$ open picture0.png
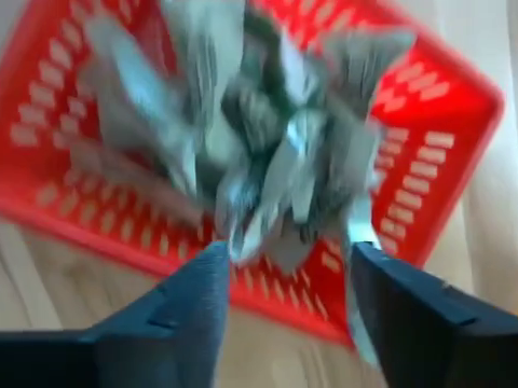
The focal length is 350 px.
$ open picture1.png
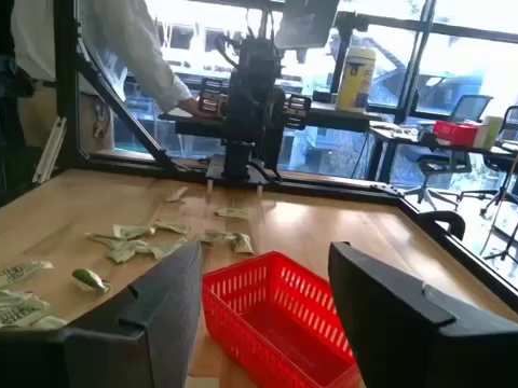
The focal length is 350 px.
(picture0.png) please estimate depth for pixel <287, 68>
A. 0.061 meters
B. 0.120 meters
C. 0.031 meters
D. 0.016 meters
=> B. 0.120 meters
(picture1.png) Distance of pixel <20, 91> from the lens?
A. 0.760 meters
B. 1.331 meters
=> A. 0.760 meters
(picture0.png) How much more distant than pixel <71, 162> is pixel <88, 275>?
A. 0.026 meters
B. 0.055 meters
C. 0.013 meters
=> A. 0.026 meters
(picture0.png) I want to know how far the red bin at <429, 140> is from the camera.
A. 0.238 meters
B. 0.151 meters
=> B. 0.151 meters
